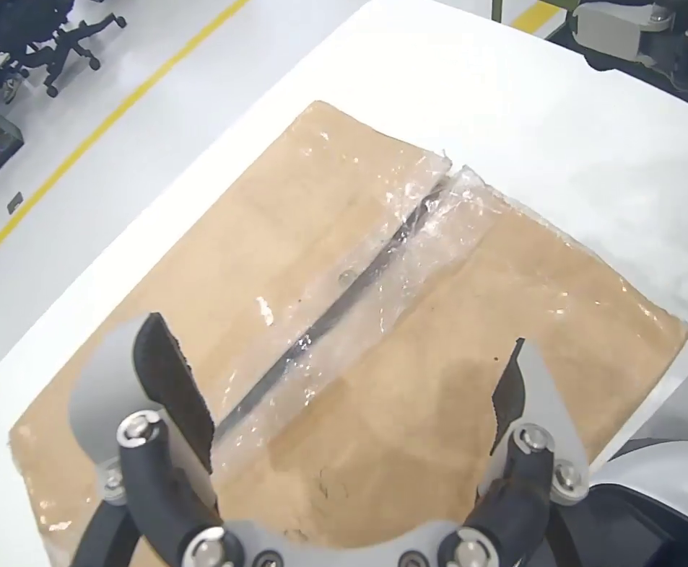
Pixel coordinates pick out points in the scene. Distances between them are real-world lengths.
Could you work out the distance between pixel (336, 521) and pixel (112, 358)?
111 millimetres
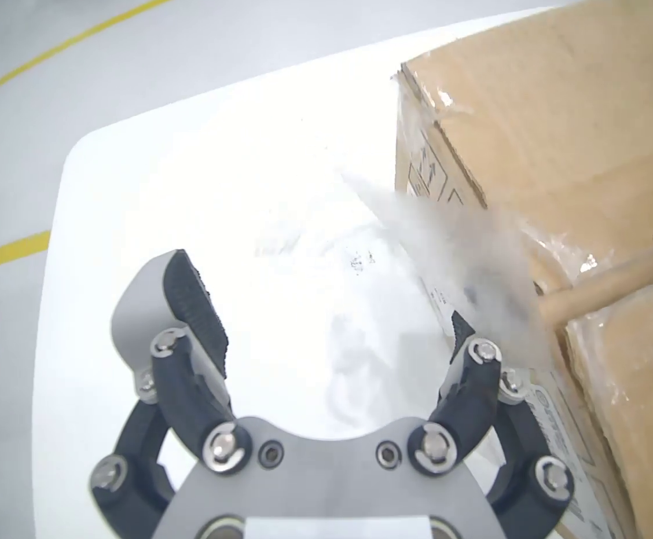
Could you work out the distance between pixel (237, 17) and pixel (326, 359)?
1747 millimetres
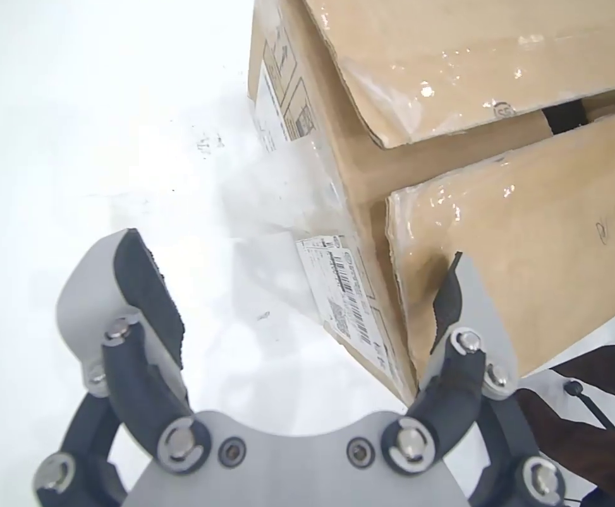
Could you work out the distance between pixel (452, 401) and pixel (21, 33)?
383 millimetres
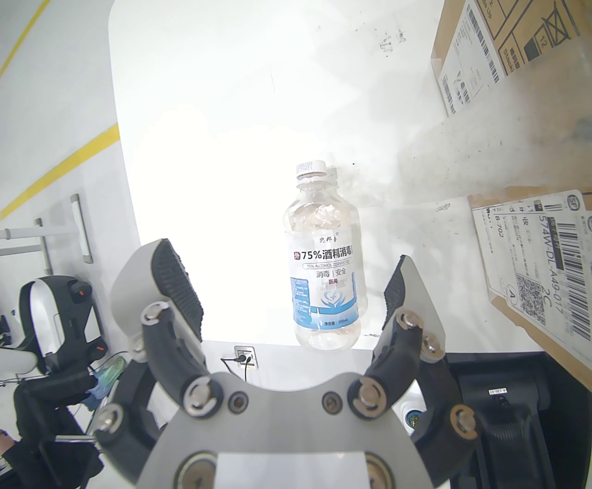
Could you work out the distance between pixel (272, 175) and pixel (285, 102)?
81 millimetres
